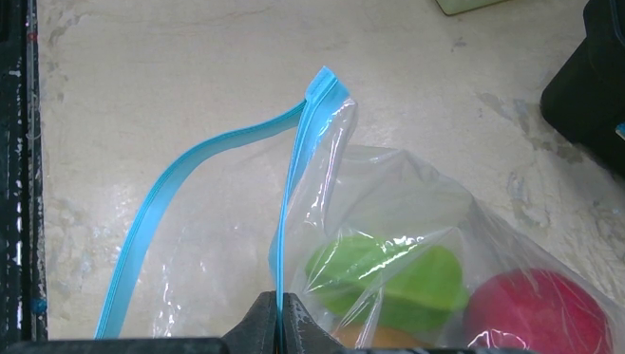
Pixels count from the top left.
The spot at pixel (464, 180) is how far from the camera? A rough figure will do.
32 centimeters
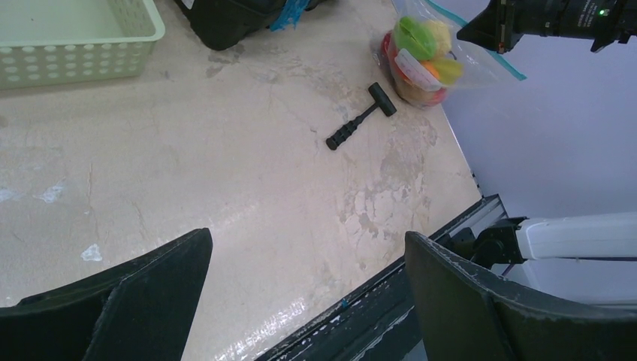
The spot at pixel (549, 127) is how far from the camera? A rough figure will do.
71 centimeters
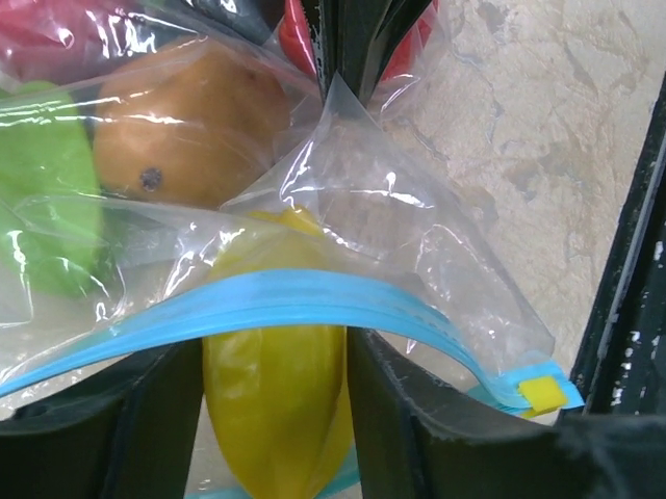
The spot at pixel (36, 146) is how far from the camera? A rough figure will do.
14 centimeters
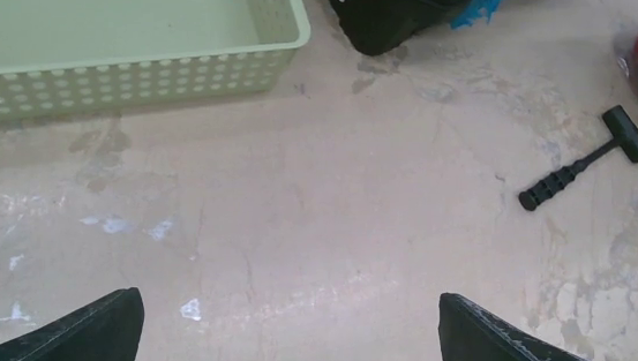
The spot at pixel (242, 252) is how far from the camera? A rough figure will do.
42 centimeters
